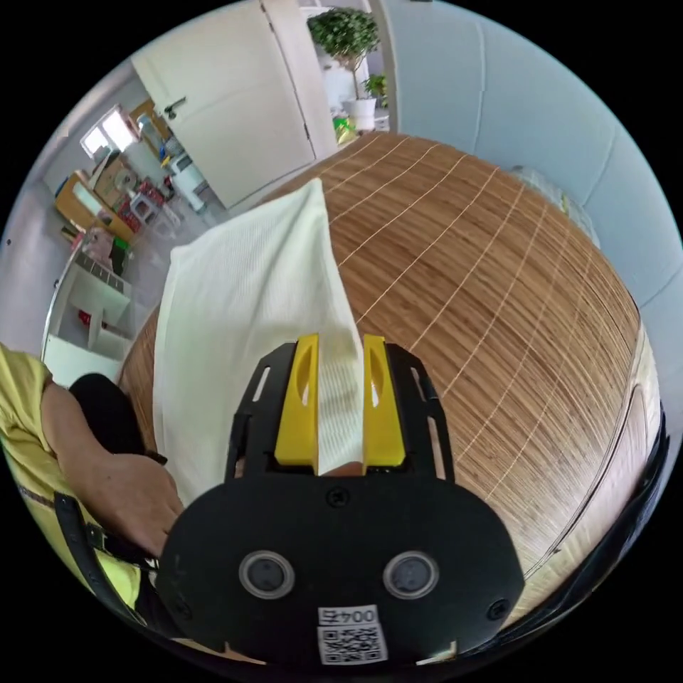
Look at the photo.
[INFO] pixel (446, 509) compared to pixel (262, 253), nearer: Pixel (446, 509)
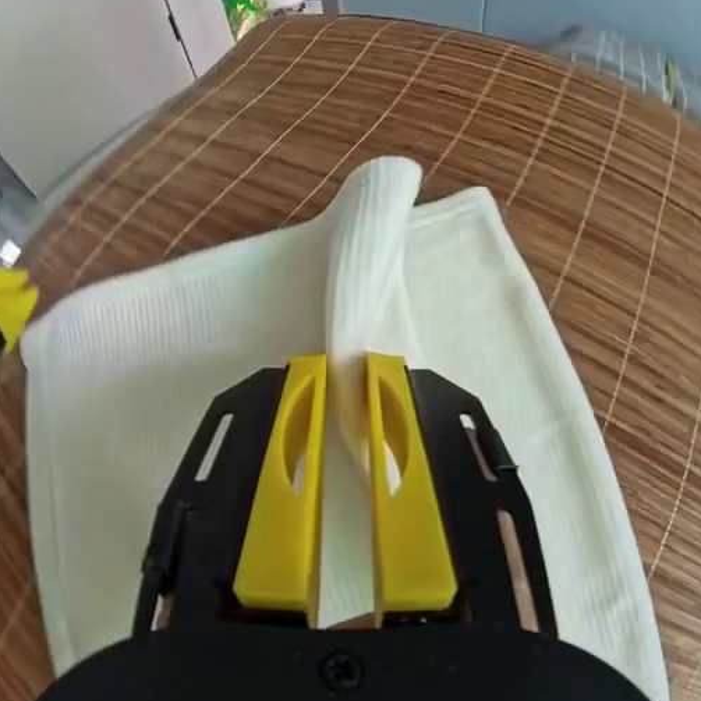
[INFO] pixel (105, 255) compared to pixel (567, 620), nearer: Pixel (567, 620)
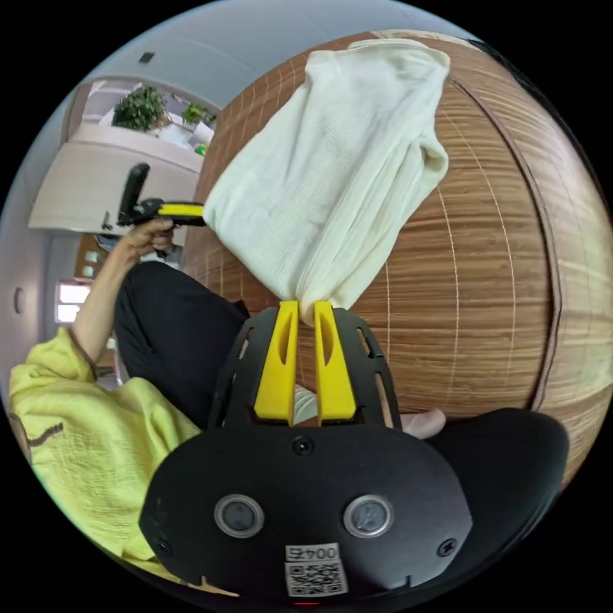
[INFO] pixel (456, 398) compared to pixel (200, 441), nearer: Pixel (200, 441)
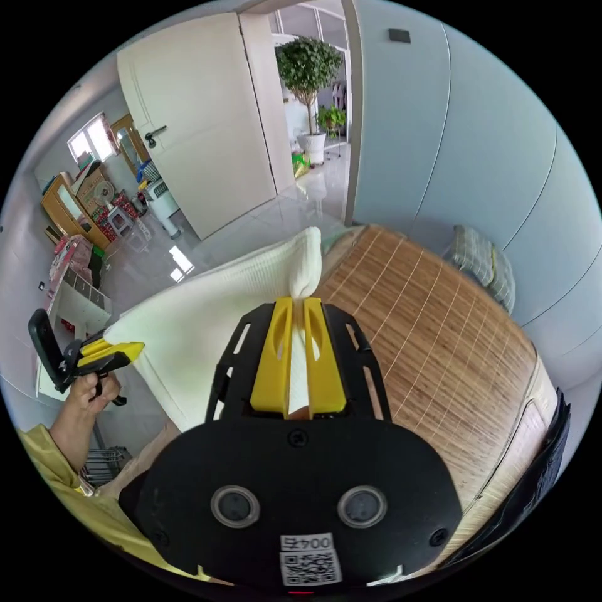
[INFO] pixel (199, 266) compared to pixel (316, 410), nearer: Pixel (316, 410)
